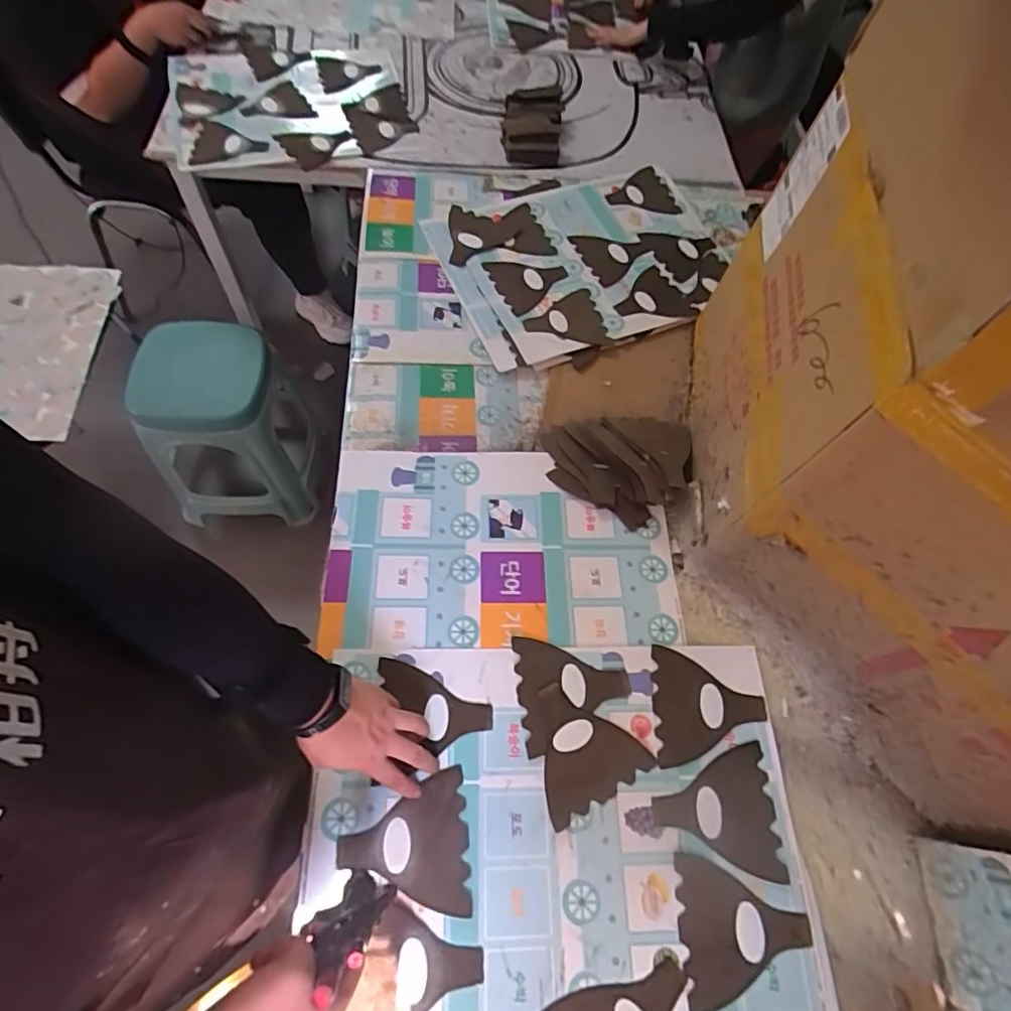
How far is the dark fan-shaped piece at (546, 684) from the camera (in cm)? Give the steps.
Edge pixels: (530, 638), (530, 759)
Actual span: about 14.4 cm
Apparent span = 759 - 638 = 121 px
Focal length: about 560 px
Distance = focal length * actual span / apparent span = 560 * 14.4 / 121 = 66.6 cm
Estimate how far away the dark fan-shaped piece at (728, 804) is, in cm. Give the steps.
Edge pixels: (749, 741), (780, 884)
Actual span: about 16.1 cm
Apparent span = sqrt((780 - 749)^2 + (884 - 741)^2) = 146 px
Distance = focal length * actual span / apparent span = 560 * 16.1 / 146 = 61.8 cm
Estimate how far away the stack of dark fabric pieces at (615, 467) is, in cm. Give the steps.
Edge pixels: (547, 474), (691, 474)
Actual span: about 20.4 cm
Apparent span = 691 - 547 = 144 px
Distance = focal length * actual span / apparent span = 560 * 20.4 / 144 = 79.3 cm
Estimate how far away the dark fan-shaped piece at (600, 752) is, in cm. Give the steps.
Edge pixels: (558, 690), (558, 832)
Actual span: about 16.2 cm
Apparent span = 832 - 690 = 142 px
Distance = focal length * actual span / apparent span = 560 * 16.2 / 142 = 63.9 cm
